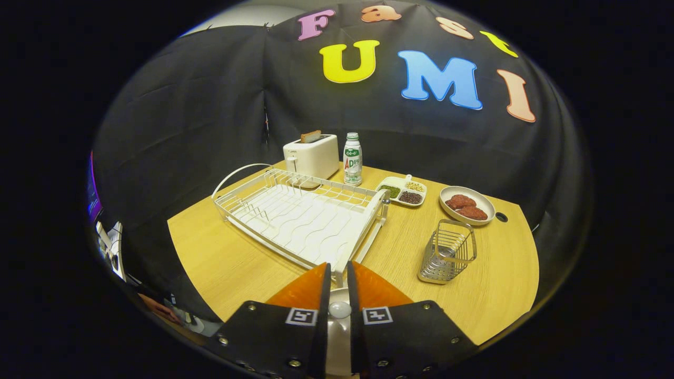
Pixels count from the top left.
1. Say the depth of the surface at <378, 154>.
77.2cm
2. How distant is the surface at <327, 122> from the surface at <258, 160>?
51.9cm
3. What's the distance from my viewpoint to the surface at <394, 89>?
57.2cm
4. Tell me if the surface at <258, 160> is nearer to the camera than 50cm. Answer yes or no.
No
